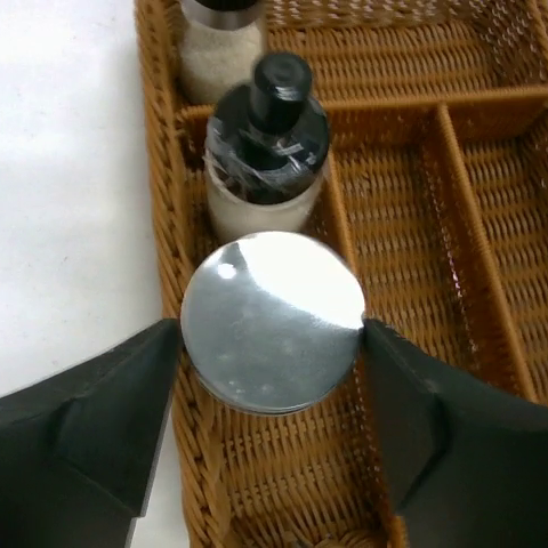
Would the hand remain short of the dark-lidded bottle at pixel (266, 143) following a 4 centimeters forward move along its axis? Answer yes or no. Yes
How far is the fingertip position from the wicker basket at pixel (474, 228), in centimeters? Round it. Looks like 18 centimeters.
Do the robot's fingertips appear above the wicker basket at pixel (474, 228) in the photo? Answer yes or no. No.
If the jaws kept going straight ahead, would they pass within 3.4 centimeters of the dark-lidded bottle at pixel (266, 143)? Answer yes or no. Yes
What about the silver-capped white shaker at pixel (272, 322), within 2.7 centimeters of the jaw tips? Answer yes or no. Yes
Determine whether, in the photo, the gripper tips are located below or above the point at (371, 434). The gripper tips appear above the point at (371, 434) in the photo.
